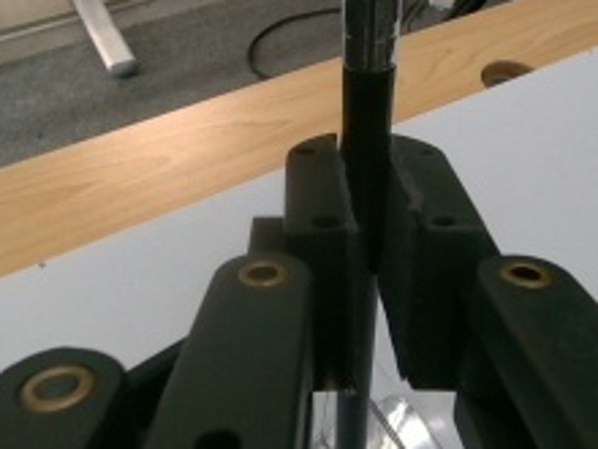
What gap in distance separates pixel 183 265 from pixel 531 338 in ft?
0.84

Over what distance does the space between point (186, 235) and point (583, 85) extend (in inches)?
11.59

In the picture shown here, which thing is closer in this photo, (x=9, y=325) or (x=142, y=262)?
(x=9, y=325)

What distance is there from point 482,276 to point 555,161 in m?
0.32

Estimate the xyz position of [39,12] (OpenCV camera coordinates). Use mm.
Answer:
(-685, -560, 1605)

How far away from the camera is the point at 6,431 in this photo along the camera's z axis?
0.189 ft

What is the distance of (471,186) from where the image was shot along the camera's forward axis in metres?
0.34

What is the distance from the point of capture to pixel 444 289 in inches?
3.42

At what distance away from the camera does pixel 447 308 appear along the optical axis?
0.09 meters

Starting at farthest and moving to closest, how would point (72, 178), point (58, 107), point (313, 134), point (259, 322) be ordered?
1. point (58, 107)
2. point (313, 134)
3. point (72, 178)
4. point (259, 322)

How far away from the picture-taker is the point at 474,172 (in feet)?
1.15

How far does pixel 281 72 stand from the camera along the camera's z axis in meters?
1.48

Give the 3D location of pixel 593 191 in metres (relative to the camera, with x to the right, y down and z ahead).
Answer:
(0.176, -0.019, 0.344)

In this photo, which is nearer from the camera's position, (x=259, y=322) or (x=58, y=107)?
(x=259, y=322)

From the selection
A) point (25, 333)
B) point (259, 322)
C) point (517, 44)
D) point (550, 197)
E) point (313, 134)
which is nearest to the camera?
point (259, 322)

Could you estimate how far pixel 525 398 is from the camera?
2.53 inches

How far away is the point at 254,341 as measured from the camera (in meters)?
0.07

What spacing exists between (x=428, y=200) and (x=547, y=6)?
0.49 meters

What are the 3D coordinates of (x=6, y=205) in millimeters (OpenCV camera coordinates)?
(-173, -11, 357)

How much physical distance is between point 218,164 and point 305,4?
4.740 feet

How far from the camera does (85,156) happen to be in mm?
384

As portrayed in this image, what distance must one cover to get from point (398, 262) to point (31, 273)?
0.25m
